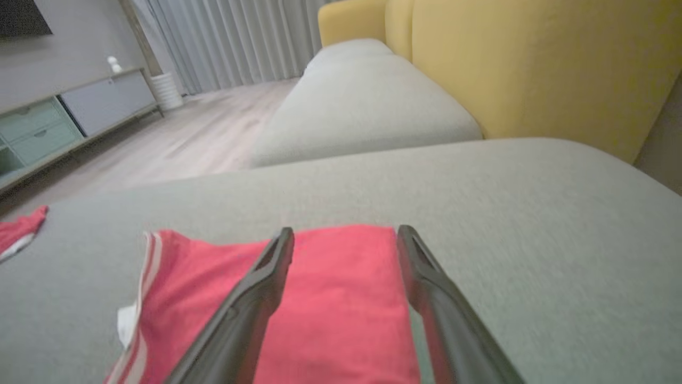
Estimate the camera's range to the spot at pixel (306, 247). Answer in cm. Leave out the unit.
22.6

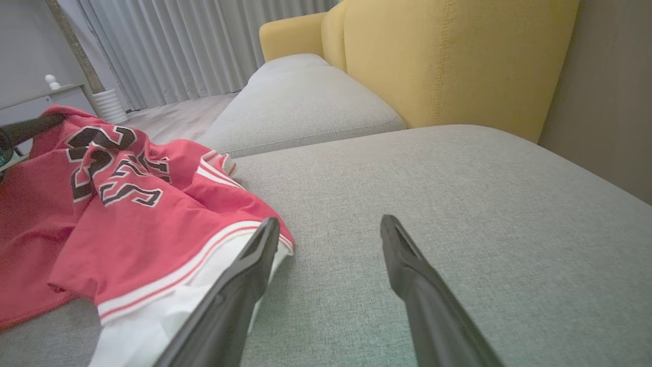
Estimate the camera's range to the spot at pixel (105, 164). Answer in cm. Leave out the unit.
23.8

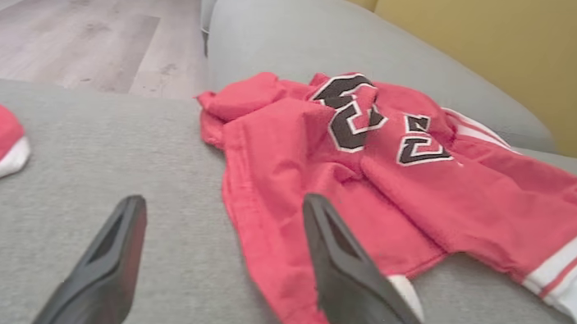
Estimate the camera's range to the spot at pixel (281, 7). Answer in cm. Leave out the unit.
109.6

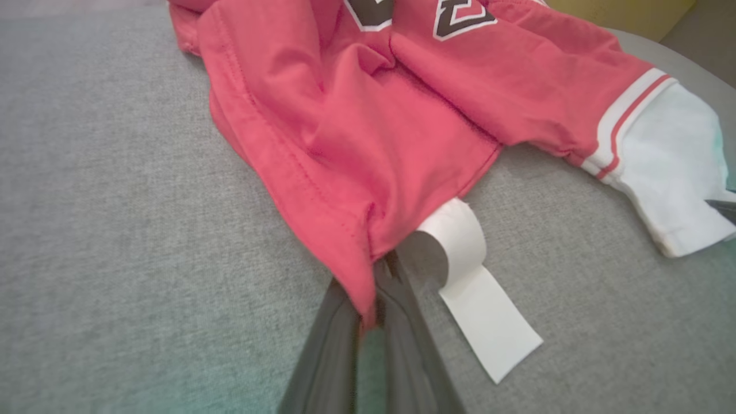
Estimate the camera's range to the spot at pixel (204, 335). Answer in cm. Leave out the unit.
8.5

